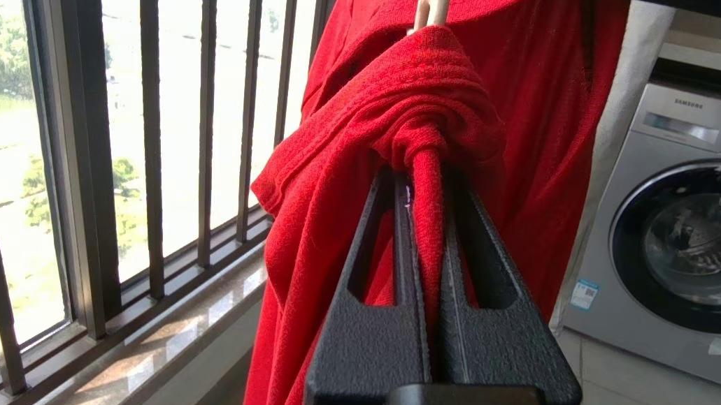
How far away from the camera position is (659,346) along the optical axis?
4.498ft

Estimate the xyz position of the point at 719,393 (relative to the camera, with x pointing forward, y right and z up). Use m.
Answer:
(1.300, 1.054, -0.562)

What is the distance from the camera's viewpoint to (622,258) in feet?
4.29

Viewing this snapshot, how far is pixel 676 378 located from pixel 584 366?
275 millimetres

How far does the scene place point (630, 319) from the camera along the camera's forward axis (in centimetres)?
138.1

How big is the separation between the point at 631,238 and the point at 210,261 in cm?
118.0

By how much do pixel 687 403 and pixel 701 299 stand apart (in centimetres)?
29.9

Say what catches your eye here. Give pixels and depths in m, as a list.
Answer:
- washing machine (713, 241): 1.328 m

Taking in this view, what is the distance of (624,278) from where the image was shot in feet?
4.30

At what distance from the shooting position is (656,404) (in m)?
1.27

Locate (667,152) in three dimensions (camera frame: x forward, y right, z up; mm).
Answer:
(1238, 865, 141)

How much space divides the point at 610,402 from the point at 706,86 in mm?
929

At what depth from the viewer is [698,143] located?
119.7 centimetres

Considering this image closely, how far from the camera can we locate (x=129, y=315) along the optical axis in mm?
939

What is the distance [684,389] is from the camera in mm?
1316
